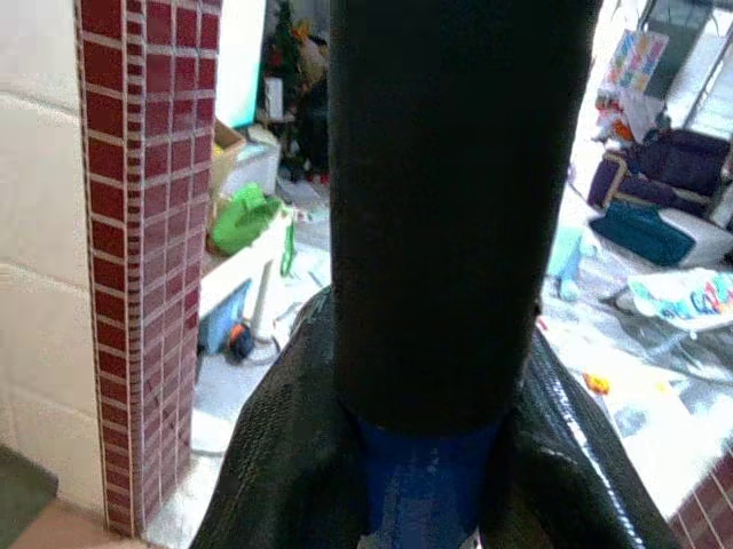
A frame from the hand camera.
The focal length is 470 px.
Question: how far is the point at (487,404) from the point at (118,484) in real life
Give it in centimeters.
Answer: 92.9 centimeters

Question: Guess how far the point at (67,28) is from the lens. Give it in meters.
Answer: 0.487 meters

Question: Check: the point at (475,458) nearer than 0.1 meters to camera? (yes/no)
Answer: Yes

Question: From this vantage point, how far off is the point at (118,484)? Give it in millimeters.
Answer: 796 millimeters

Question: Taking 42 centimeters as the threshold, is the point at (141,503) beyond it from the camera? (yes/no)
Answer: Yes

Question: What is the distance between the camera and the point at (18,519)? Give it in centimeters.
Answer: 82.7 centimeters

